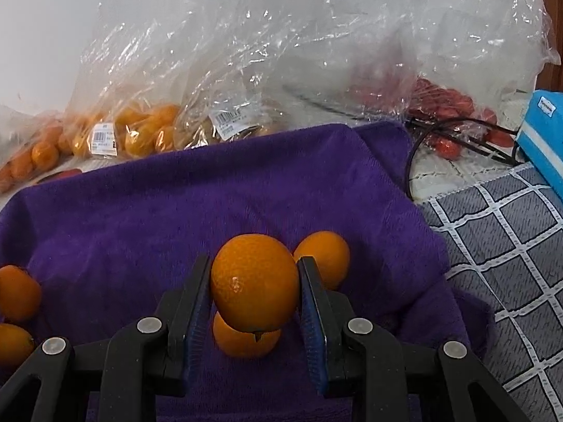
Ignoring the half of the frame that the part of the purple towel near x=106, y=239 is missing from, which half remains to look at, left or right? Left.
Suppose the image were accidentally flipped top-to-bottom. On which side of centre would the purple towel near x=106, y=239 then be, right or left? Left.
